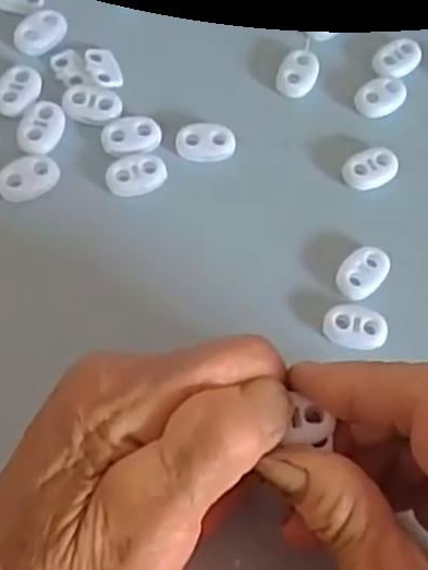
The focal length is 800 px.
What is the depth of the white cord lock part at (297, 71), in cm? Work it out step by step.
Opposite edges: (297, 49), (297, 98)
Actual size ~ 2.0 cm
Size in the image = 98 - 49 = 49 px
Distance from the camera = focal length * actual size / size in the image = 800 * 2.0 / 49 = 32.7 cm
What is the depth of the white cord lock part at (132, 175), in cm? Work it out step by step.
Opposite edges: (105, 175), (167, 175)
Actual size ~ 2.3 cm
Size in the image = 167 - 105 = 62 px
Distance from the camera = focal length * actual size / size in the image = 800 * 2.3 / 62 = 29.7 cm
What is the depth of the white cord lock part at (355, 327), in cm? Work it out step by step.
Opposite edges: (322, 327), (388, 328)
Actual size ~ 2.3 cm
Size in the image = sqrt((388 - 322)**2 + (328 - 327)**2) = 66 px
Distance from the camera = focal length * actual size / size in the image = 800 * 2.3 / 66 = 27.9 cm
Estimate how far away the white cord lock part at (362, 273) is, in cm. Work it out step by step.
Opposite edges: (383, 250), (342, 295)
Actual size ~ 2.2 cm
Size in the image = sqrt((383 - 342)**2 + (295 - 250)**2) = 61 px
Distance from the camera = focal length * actual size / size in the image = 800 * 2.2 / 61 = 28.9 cm
